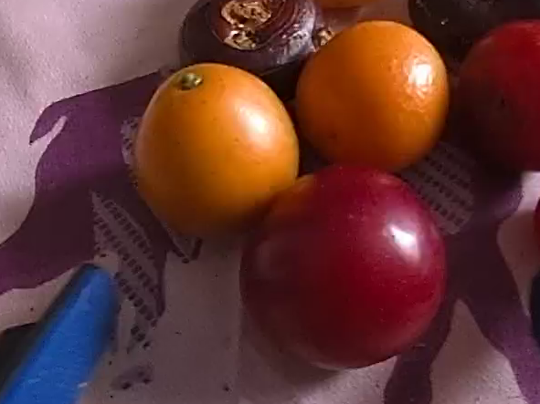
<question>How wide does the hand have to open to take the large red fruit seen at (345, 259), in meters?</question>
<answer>0.038 meters</answer>
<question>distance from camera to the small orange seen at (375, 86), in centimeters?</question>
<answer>12.2 centimeters</answer>
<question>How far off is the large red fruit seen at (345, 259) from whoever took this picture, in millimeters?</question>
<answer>94 millimeters</answer>
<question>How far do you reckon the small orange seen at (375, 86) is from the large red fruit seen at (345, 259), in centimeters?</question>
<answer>4.3 centimeters</answer>
